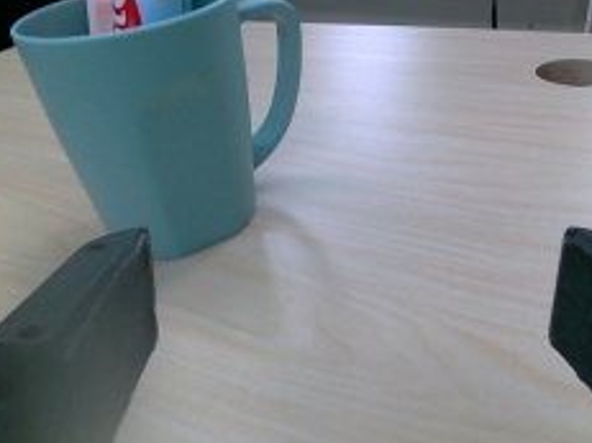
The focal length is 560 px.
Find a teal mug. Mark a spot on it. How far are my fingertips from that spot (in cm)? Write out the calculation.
Where the fingertips would meet: at (348, 257), depth ≈ 11.2 cm
Teal mug: at (139, 88), depth ≈ 19.4 cm
Ahead = object depth − fingertip depth = 19.4 − 11.2 = 8.2 cm
Right of the fingertips ≈ -6.6 cm
Down from the fingertips ≈ -5.4 cm
Straight-line distance = √(ahead² + right² + down²) = √(8.2² + (-6.6)² + (-5.4)²) = 11.8 cm
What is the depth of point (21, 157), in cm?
35.4
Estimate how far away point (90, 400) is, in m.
0.07
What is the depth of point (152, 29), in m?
0.18
